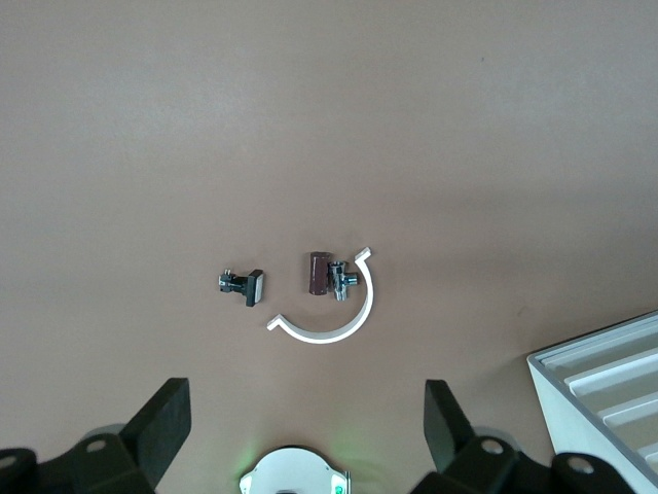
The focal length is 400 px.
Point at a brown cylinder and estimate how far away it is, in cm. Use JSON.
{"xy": [319, 283], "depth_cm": 59.3}
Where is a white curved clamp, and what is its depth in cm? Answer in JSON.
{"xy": [330, 337], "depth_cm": 62.6}
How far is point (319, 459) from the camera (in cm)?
69.3
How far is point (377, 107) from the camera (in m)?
0.554
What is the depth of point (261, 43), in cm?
53.2
